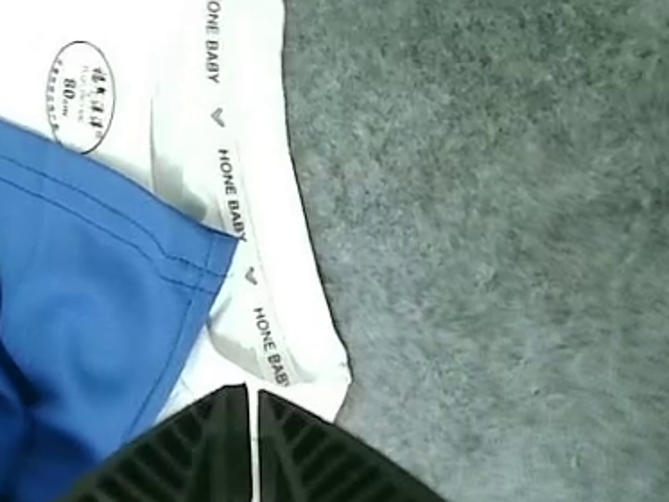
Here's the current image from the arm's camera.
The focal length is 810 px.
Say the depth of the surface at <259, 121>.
23.9 cm

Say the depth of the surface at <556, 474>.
25.2 cm

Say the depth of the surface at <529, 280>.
24.4 cm

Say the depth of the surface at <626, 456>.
25.0 cm

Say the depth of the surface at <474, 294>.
24.6 cm

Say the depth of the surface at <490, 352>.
24.8 cm

